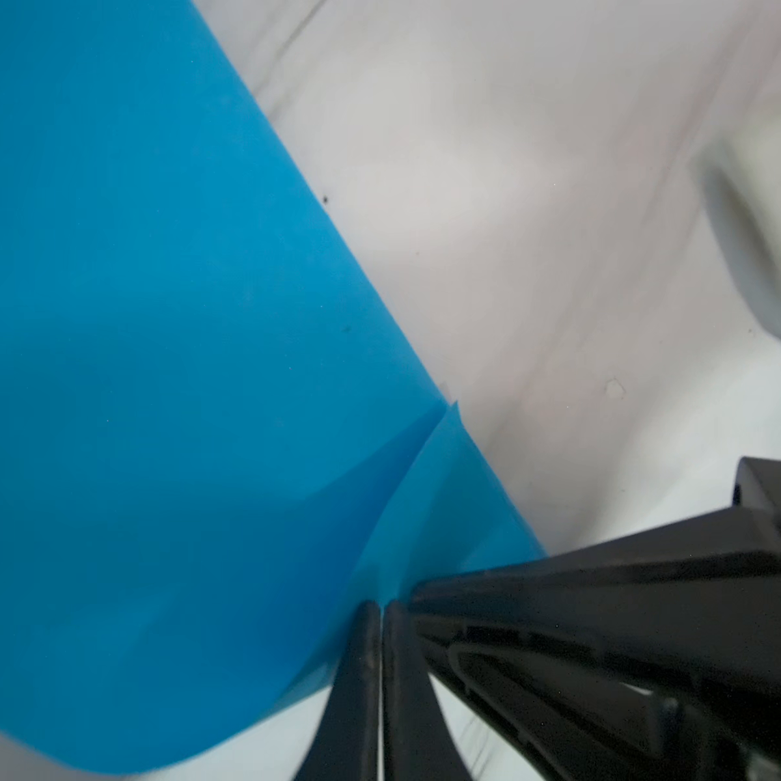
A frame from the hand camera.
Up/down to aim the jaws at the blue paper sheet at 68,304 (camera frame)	up
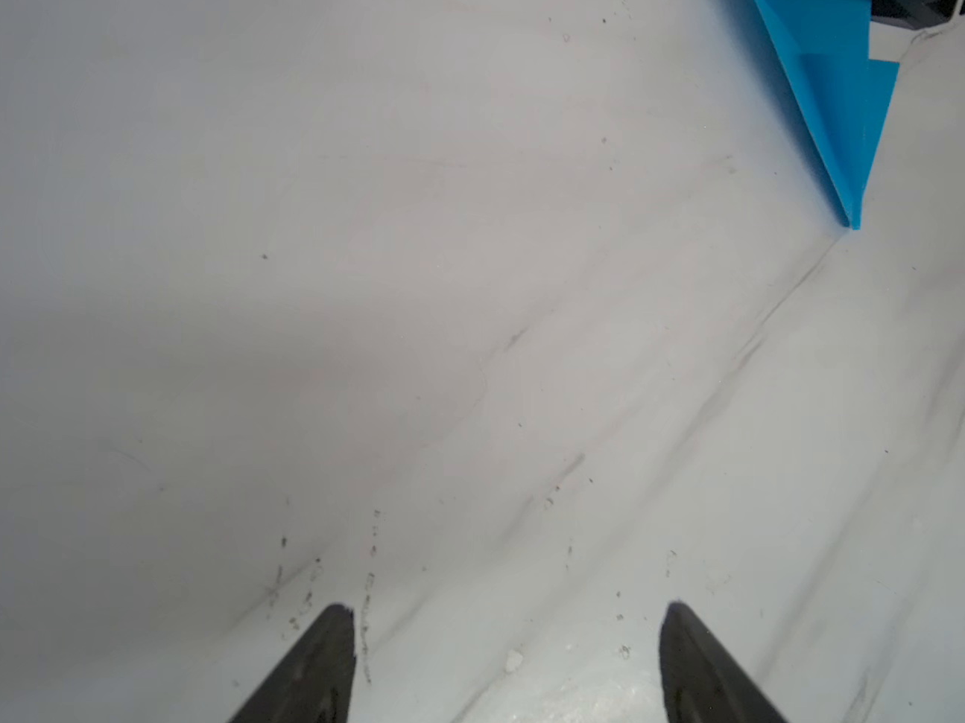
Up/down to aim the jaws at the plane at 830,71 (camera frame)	up
